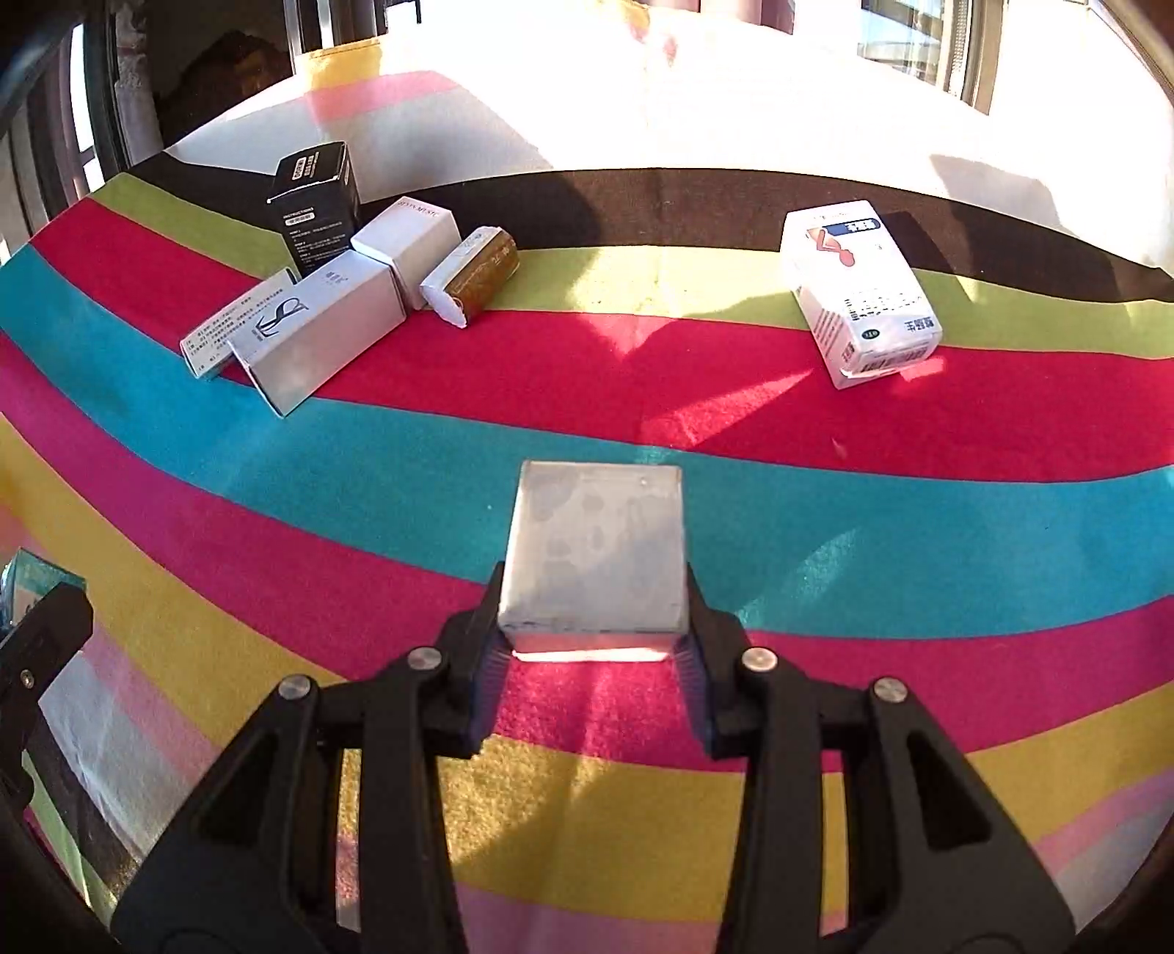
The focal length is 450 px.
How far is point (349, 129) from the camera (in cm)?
17.2
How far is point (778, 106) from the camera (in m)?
0.140
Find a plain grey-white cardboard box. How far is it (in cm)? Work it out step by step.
Position in the image: (599, 546)
Opposite edges: (593, 462), (593, 662)
Span in pixels = 662 - 462 = 200 px
Physical span ≈ 4.9 cm
Depth = focal length · physical span / span in pixels = 450 · 4.9 / 200 = 11.0 cm
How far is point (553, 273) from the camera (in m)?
0.207
